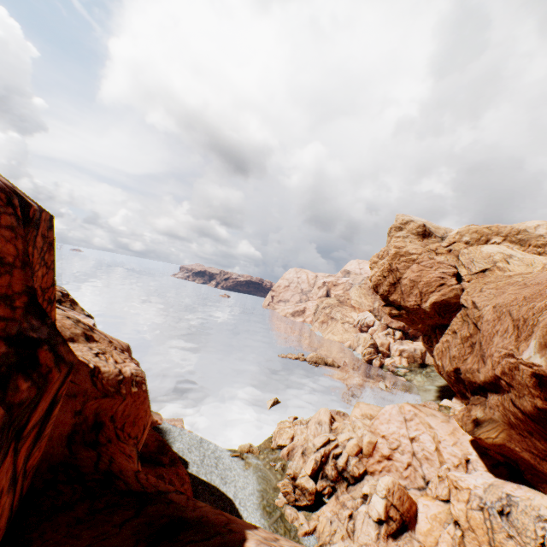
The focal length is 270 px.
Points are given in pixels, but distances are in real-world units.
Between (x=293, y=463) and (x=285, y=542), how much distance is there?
912 inches

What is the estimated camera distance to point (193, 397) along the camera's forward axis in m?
43.9

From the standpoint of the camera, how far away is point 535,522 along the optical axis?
1762cm

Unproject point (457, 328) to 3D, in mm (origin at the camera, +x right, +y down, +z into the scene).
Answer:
(17762, 5316, 26375)

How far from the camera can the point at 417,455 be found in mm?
27094

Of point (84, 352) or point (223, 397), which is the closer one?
point (84, 352)

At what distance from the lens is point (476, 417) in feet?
70.1

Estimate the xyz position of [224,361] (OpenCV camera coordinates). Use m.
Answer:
(-11.24, 20.03, 62.53)

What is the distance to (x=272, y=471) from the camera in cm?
3012

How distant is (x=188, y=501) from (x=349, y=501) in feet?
80.3

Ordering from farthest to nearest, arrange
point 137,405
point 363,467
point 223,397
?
point 223,397, point 363,467, point 137,405

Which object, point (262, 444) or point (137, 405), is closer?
point (137, 405)

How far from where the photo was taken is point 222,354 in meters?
66.9

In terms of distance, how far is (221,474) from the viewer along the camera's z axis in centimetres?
2747

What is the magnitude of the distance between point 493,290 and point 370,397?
42.3 metres

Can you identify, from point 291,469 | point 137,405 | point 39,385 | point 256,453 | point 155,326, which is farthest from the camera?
point 155,326

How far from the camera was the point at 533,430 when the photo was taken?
17.8 m

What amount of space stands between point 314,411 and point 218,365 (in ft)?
75.0

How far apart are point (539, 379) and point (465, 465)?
13.2m

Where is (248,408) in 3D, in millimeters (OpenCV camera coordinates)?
(-4042, 21579, 43844)

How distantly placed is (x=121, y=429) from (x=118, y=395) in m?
1.51

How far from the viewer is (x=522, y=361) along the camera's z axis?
1695cm

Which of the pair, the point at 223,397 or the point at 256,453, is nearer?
the point at 256,453
